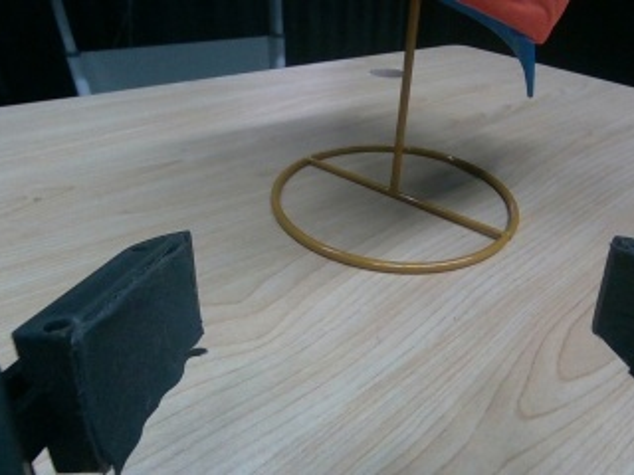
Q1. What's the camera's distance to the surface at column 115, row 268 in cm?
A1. roughly 7.8 centimetres

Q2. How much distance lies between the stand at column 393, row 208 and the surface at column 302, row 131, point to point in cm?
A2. roughly 14.5 centimetres

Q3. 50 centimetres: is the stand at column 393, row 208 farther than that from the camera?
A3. no

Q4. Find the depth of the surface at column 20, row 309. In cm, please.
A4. roughly 20.2 centimetres

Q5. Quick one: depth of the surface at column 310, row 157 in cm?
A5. roughly 32.7 centimetres

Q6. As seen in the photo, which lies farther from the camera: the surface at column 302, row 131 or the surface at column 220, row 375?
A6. the surface at column 302, row 131

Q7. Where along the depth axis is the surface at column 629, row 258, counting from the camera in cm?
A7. roughly 7.4 centimetres

